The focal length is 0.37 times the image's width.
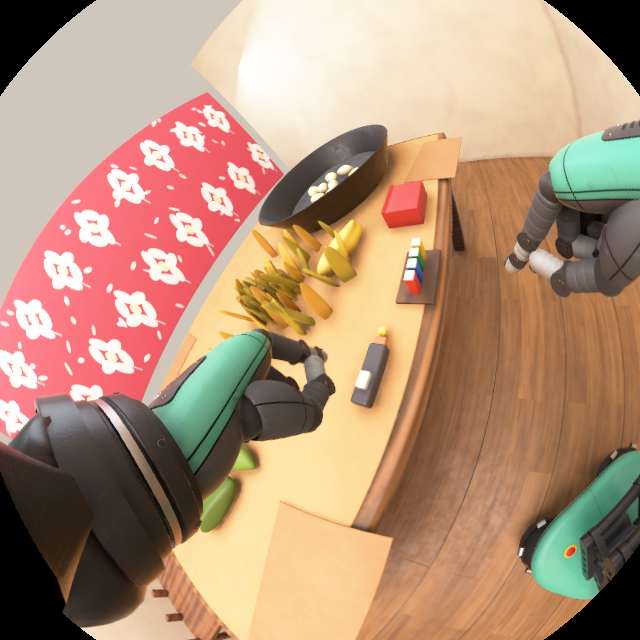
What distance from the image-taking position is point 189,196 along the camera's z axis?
121.5 centimetres

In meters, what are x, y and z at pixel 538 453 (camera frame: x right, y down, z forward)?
(0.860, 0.525, 0.529)

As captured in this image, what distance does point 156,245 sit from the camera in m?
1.11

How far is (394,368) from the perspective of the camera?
14.86 inches

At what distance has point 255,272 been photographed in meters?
0.62

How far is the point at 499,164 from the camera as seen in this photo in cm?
136.4

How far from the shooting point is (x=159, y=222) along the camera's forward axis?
1097 millimetres

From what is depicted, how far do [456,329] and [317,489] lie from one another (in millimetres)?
1016

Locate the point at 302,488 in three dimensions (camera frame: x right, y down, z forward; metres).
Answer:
(-0.031, 0.298, 0.342)

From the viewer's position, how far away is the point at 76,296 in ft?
2.49

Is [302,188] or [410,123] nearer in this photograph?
[302,188]

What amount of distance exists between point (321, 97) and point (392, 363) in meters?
2.56

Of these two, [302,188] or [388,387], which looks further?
[302,188]

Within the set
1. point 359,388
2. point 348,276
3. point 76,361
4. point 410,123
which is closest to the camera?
point 359,388

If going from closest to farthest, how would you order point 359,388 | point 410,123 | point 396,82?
point 359,388 → point 396,82 → point 410,123

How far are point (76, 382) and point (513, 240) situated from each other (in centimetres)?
264.5

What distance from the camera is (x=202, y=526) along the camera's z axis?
341 millimetres

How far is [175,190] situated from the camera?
1135 mm

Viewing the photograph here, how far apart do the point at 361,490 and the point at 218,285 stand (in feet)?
3.51

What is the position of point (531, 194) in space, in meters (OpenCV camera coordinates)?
(1.561, -0.926, 1.054)

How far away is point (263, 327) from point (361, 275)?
261 mm

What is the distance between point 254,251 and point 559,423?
1.55 metres
